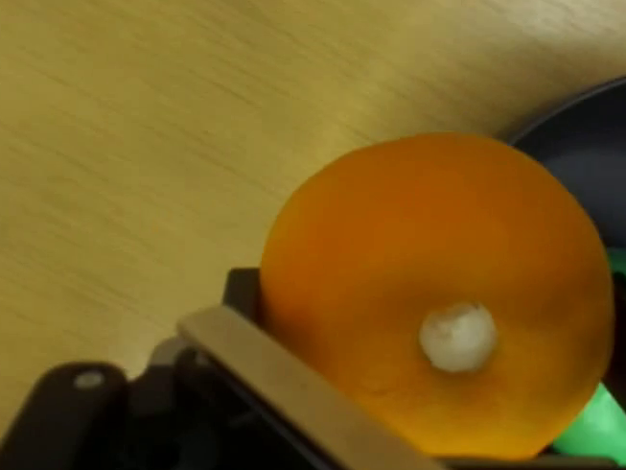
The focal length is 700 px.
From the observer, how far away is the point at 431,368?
12.8 centimetres

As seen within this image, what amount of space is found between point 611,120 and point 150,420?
0.22 m

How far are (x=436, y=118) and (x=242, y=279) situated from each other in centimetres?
15.3

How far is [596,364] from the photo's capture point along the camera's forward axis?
0.454 feet

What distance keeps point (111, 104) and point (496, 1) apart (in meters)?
0.15

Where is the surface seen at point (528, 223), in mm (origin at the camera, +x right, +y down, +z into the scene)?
(40, -2, 131)

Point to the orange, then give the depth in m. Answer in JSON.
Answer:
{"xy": [437, 227], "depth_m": 0.128}

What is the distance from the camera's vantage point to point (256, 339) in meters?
0.12

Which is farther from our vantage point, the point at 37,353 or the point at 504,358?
the point at 37,353

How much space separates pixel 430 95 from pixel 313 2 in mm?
58

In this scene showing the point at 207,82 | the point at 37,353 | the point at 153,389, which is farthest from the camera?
the point at 37,353

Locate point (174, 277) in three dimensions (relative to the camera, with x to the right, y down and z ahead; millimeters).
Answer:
(-59, 18, 300)

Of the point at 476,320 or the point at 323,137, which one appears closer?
the point at 476,320

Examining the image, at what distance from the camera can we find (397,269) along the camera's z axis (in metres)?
0.13

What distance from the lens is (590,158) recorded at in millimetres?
282

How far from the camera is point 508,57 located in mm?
270

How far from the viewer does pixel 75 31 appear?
0.862 feet

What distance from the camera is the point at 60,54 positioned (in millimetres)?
266
